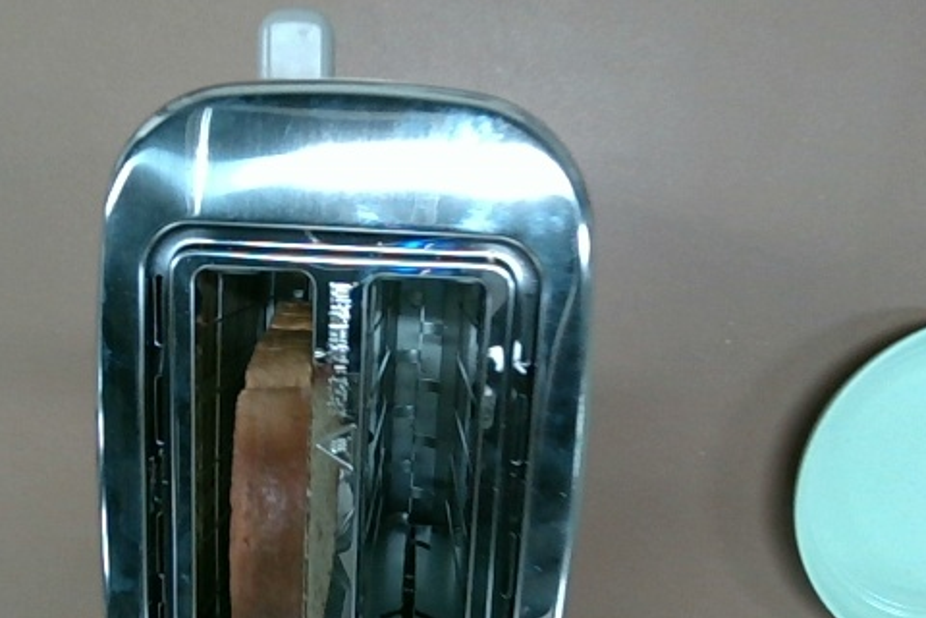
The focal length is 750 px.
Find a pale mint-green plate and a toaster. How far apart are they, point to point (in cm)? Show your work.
Pale mint-green plate: at (901, 462), depth ≈ 40.3 cm
Toaster: at (413, 215), depth ≈ 21.4 cm
Gap in the image plane ≈ 28.8 cm
Depth gap = 40.3 - 21.4 = 18.9 cm
Distance = √(gap in the image plane² + depth gap²) = √(28.8² + 18.9²) = 34.4 cm
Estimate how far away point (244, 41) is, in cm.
38.2
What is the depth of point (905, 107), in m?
0.377
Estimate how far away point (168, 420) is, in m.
0.231
